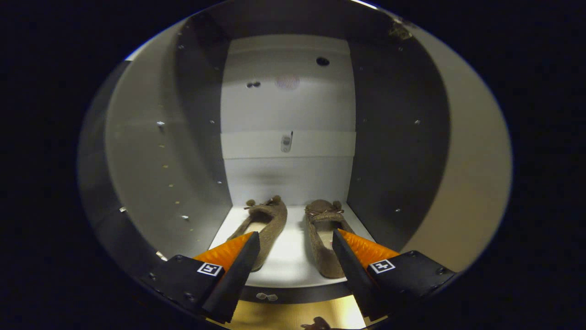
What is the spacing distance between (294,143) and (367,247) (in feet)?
0.971

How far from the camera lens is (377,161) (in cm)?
26.2

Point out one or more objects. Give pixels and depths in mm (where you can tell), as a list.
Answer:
- white bottom shelf (293,256): 225 mm
- wooden floor (293,314)
- open door (137,156)
- white back panel (288,110): 322 mm

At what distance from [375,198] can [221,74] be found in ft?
1.597

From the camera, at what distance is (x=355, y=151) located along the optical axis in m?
0.354

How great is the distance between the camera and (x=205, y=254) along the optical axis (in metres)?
0.085

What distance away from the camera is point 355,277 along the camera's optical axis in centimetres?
6.9

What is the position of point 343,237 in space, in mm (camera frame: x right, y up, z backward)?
(45, -72, -125)

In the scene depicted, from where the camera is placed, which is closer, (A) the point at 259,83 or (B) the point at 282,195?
(A) the point at 259,83

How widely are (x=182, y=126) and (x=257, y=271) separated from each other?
0.963 feet

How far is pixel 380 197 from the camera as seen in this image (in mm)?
250

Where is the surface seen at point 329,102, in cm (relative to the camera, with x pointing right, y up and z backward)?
(7.9, 18.6, -31.8)

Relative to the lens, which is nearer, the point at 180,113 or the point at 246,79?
the point at 180,113

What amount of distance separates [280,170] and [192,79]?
30.9cm

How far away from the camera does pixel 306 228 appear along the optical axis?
1.009 feet

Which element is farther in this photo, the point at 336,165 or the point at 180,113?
the point at 336,165

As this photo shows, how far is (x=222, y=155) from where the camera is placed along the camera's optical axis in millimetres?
346

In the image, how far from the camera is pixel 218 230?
285 millimetres
